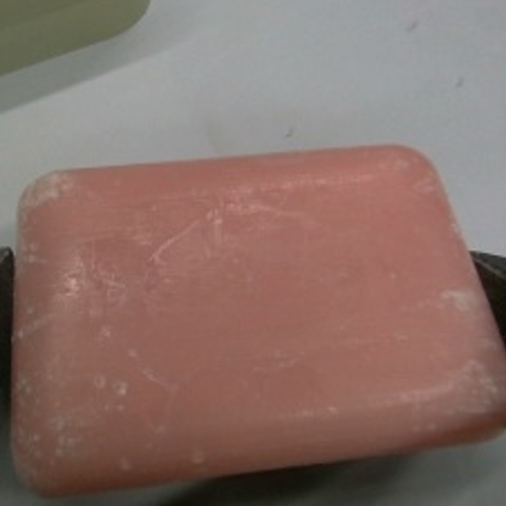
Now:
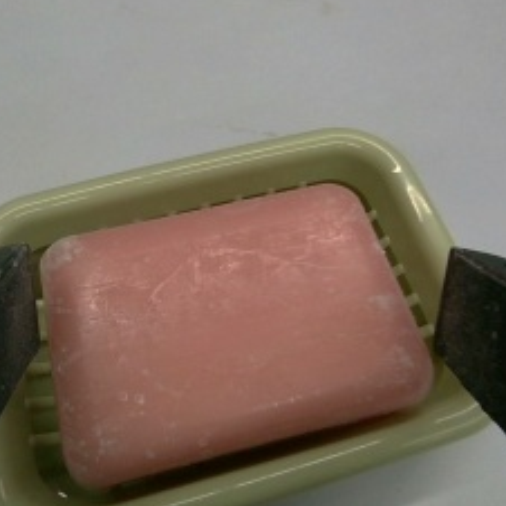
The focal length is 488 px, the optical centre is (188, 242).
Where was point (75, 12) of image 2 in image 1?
out of view
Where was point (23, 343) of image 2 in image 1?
on the gripper
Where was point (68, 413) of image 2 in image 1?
moved
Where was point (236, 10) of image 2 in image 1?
out of view
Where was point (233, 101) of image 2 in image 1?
out of view
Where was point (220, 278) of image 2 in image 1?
moved
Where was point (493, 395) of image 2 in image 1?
on the gripper
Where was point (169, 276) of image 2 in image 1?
moved
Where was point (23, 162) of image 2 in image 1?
out of view
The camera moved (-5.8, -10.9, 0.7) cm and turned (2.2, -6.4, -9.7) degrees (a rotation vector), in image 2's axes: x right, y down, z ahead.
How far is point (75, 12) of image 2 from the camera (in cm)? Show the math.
Same point in image 1: out of view, so can't triangulate
Depth by eye: about 20.4 cm
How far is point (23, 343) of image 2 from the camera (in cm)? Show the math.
Same point in image 1: it moves with the camera, so can't triangulate
Depth by eye: about 9.5 cm
